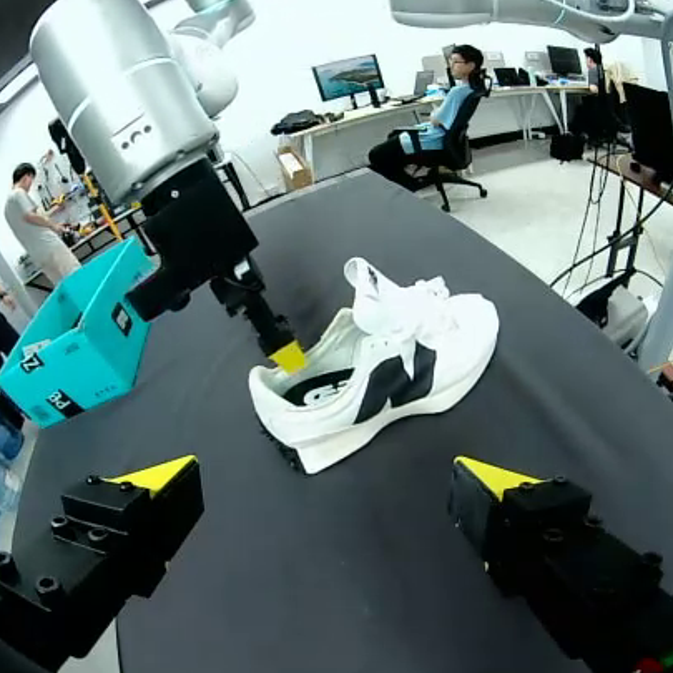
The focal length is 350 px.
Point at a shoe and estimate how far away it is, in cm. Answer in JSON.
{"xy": [402, 354], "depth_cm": 32.9}
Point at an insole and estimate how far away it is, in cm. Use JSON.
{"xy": [314, 389], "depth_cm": 36.7}
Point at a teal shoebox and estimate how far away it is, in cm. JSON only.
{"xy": [73, 359], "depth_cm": 47.9}
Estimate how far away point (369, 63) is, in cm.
249.5
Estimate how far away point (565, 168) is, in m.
2.455
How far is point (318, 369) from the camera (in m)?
0.372
